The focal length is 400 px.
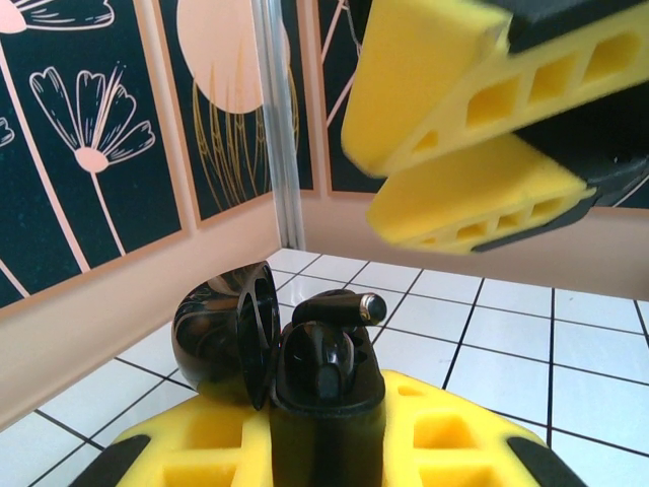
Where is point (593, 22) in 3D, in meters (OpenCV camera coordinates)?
(0.046, -0.038, 0.067)

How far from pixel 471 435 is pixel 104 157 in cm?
56.6

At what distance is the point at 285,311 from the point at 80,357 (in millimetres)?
275

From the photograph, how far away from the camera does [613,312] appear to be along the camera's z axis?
530 mm

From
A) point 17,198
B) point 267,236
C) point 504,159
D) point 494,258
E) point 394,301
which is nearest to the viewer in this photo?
point 504,159

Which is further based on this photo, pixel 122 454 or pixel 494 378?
pixel 494 378

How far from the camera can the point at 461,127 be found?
8.2 centimetres

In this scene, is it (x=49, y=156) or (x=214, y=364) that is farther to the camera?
(x=49, y=156)

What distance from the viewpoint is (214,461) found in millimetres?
58

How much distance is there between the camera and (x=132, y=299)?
22.70 inches

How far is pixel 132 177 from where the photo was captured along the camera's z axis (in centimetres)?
55.6

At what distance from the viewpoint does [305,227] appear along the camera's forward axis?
887 millimetres

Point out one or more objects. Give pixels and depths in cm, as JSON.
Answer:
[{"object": "black case", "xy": [325, 380], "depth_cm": 6.4}, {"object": "black earbud", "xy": [340, 305], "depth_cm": 7.6}]

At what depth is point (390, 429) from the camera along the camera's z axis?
6.5 centimetres

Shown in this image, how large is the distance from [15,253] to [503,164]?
0.509 m

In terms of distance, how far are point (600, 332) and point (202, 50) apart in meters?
0.698

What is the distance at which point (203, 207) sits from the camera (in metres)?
0.678

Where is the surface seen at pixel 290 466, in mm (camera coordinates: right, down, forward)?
(-5, 35, 64)
